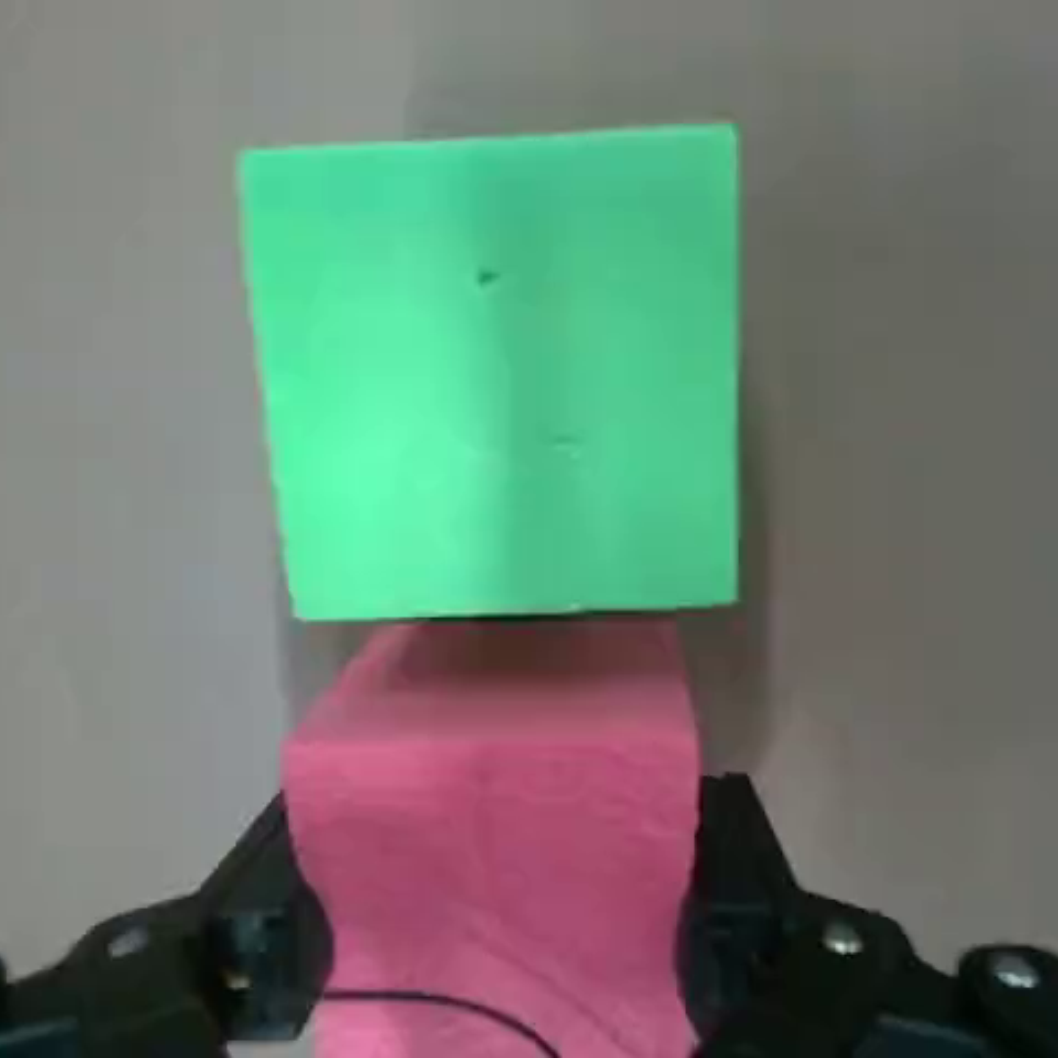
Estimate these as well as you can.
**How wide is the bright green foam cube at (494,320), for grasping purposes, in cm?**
Close to 6.0 centimeters.

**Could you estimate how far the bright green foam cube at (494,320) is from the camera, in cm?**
Estimated at 10.7 centimeters.

